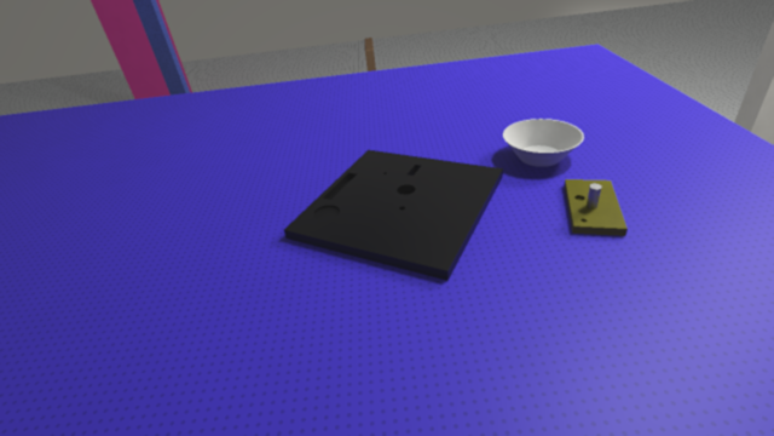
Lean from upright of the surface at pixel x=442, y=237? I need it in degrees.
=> 90°.
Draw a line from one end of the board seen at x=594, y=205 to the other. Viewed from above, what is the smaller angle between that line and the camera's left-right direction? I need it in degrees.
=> 77°.
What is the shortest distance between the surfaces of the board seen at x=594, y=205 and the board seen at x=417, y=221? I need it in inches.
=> 3.0 inches.
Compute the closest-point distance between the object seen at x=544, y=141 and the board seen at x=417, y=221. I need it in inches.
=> 1.3 inches.
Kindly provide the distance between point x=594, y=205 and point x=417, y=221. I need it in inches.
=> 7.7 inches.
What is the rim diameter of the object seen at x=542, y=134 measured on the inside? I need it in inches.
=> 3.9 inches.
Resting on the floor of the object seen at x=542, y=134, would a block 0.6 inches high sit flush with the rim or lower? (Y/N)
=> Y.
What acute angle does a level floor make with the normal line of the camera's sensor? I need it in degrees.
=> 36°.
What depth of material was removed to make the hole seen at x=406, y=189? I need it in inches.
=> 0.4 inches.
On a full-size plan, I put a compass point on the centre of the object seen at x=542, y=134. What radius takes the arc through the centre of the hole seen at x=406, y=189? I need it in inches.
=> 8.1 inches.
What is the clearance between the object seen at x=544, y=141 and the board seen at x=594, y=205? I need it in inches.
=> 1.4 inches.
